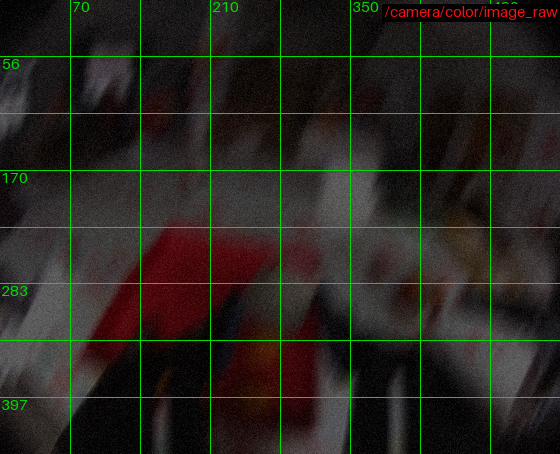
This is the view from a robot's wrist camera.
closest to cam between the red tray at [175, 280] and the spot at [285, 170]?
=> red tray at [175, 280]
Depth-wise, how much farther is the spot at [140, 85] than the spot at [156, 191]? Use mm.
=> 3790
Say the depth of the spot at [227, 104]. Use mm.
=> 2725
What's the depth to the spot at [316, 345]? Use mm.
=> 214
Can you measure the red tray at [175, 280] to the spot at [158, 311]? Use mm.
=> 53
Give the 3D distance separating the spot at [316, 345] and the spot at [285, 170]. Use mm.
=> 550
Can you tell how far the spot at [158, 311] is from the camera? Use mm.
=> 218
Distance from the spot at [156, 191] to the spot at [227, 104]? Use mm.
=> 2996
